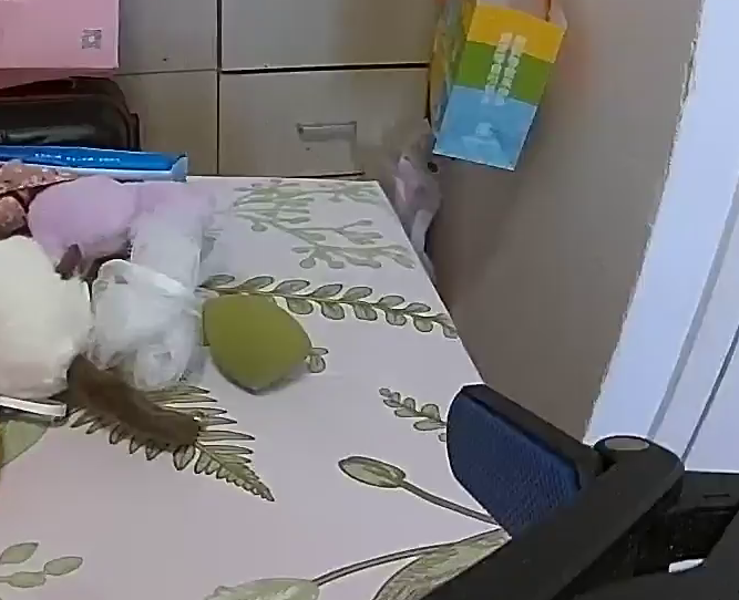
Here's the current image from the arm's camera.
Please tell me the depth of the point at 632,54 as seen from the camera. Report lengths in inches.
about 29.4 in
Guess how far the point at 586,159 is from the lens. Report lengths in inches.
about 33.8 in
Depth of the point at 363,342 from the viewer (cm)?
about 43.7 cm
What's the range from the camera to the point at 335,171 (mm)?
about 1352 mm
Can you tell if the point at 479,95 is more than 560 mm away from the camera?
yes
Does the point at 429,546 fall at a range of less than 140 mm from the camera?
no
